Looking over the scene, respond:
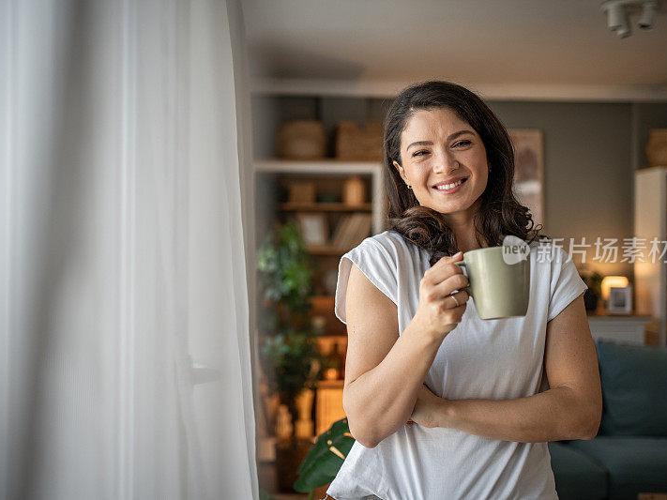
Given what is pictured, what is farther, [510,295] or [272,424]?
[272,424]

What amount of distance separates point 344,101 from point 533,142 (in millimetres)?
1532

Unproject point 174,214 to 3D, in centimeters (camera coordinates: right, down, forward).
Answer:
(-22, -5, 86)

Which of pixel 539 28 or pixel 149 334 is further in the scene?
pixel 539 28

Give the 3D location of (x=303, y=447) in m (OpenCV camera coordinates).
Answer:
(-0.17, 1.09, 3.39)

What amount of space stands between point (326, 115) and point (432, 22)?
1.48 meters

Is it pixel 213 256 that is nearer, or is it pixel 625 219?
pixel 213 256

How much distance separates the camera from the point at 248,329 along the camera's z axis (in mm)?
1157

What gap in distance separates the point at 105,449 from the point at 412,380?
380 mm

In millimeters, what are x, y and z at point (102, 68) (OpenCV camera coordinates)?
(-284, -222, 758)

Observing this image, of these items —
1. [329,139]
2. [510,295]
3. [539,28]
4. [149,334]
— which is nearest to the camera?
[510,295]

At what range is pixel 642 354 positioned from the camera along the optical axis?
10.0ft

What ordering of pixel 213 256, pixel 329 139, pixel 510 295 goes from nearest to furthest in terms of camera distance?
pixel 510 295 → pixel 213 256 → pixel 329 139

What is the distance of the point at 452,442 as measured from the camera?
2.69 feet

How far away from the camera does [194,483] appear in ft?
2.83

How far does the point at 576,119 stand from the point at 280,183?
2.43m

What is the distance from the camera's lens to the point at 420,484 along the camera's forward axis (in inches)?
32.2

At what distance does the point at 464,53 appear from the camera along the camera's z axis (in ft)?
13.2

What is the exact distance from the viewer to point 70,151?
0.72 metres

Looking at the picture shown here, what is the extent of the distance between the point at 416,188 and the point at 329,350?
3.63 m

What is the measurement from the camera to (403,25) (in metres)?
3.55

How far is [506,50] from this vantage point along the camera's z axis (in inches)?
155

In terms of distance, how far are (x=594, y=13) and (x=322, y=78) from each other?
2.01 m
